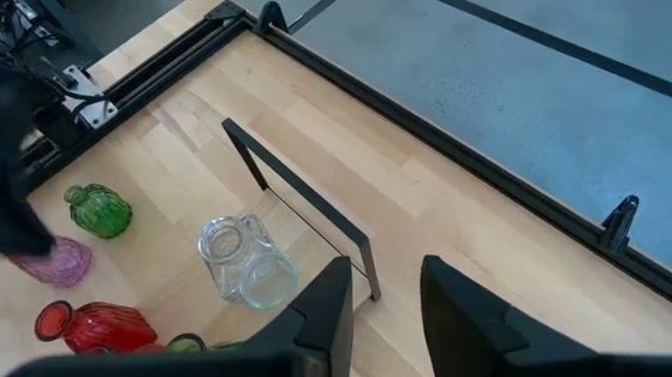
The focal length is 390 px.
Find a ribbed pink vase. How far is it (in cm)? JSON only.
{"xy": [60, 269], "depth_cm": 52.1}
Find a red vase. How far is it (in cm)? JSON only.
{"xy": [102, 324], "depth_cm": 38.2}
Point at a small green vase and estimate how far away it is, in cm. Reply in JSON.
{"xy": [100, 210], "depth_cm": 53.9}
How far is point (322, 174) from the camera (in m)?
0.56
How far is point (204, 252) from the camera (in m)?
0.35
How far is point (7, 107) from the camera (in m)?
0.28
